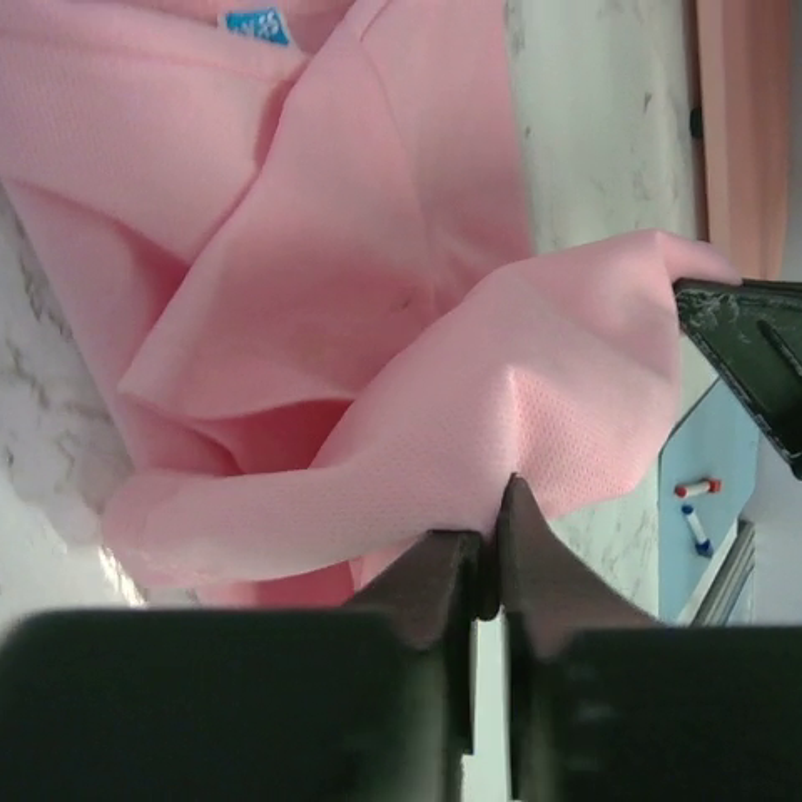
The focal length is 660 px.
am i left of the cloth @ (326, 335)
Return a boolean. false
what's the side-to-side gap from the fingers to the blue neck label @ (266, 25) left 6.6 cm
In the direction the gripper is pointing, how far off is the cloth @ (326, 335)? about 7.0 cm
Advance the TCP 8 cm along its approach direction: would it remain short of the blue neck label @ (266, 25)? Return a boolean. true
